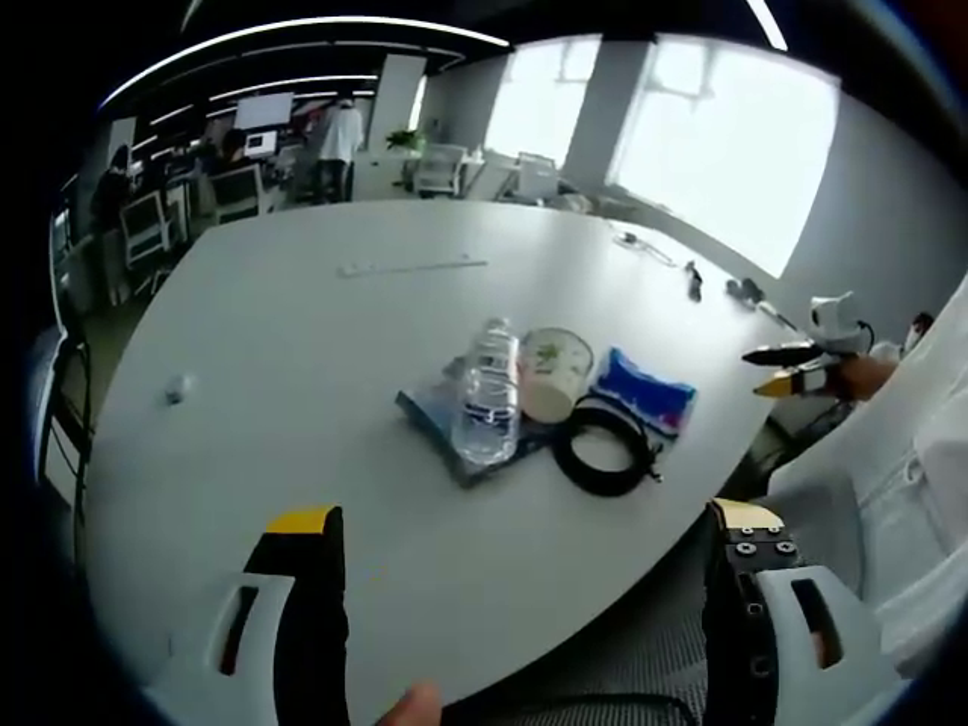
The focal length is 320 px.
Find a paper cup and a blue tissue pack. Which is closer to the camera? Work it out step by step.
Paper cup: at (555, 356), depth ~ 30.9 cm
Blue tissue pack: at (660, 401), depth ~ 37.6 cm
Compare the depths: 30.9 < 37.6
Closer: paper cup
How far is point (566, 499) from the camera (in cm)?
26.9
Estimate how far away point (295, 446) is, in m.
0.236
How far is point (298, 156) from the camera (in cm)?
187.1
